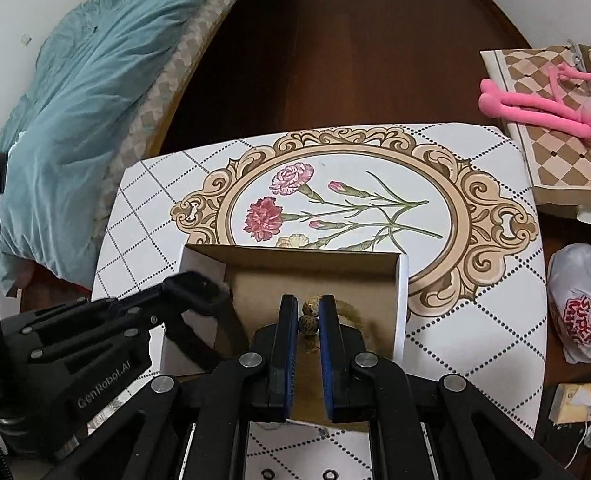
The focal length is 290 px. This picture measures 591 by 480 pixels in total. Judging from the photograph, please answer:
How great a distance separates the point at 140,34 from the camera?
42.3 cm

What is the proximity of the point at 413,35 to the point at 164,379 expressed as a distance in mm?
1309

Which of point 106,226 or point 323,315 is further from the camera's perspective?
point 106,226

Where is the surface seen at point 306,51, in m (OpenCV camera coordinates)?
(0.038, -0.796, 1.023)

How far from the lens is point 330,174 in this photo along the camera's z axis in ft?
0.936

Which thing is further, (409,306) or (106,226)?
(106,226)

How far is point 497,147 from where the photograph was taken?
23.3 centimetres

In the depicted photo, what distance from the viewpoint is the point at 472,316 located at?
20.2 cm

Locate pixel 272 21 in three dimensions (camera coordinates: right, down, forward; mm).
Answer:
(-136, -1168, 1204)

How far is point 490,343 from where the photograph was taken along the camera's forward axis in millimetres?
189

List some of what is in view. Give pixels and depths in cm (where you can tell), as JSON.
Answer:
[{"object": "teal quilt", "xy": [91, 101], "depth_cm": 35.6}, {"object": "open cardboard box", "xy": [309, 259], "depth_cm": 21.4}, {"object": "white plastic bag", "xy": [588, 305]}, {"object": "gold beaded bracelet", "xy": [309, 310]}]

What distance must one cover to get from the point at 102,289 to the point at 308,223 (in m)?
0.321

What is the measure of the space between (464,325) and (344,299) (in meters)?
0.108

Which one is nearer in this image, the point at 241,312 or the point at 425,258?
the point at 425,258

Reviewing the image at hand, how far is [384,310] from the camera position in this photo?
22.5 cm

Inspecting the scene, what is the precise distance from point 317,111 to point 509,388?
0.924 meters

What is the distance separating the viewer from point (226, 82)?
1.110 meters

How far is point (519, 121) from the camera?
1.444 ft
